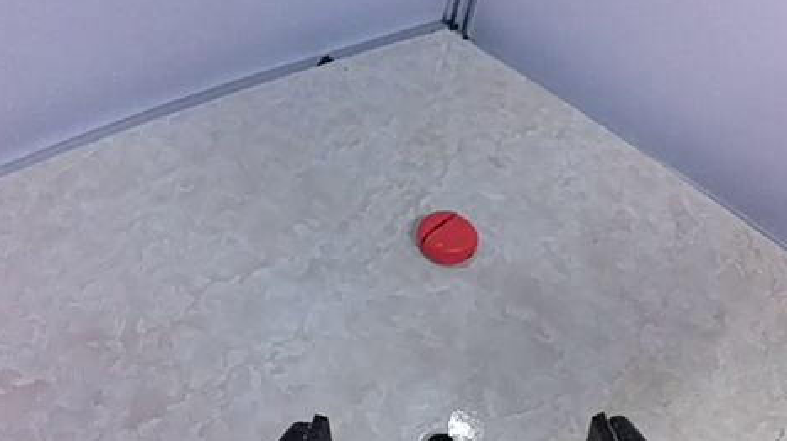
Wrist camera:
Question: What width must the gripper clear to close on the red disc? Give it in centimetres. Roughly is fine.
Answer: approximately 5 centimetres

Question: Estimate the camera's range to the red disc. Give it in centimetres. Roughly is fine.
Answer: approximately 48 centimetres

